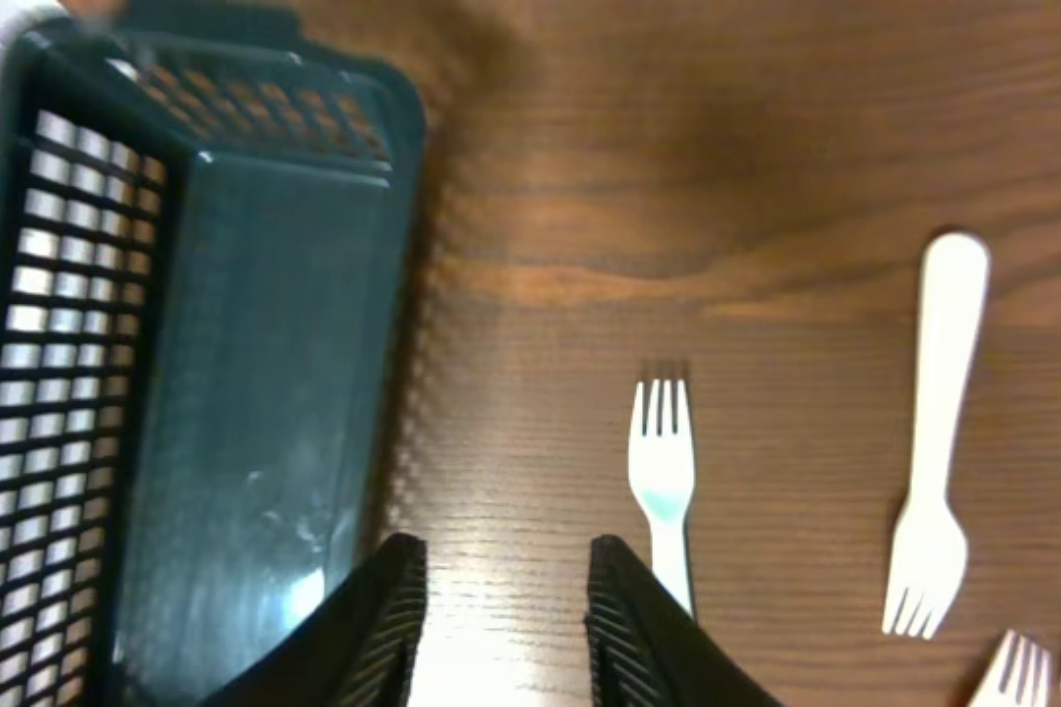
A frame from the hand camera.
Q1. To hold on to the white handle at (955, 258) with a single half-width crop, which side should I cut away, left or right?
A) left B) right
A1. A)

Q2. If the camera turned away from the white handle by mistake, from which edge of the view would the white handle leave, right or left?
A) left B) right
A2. B)

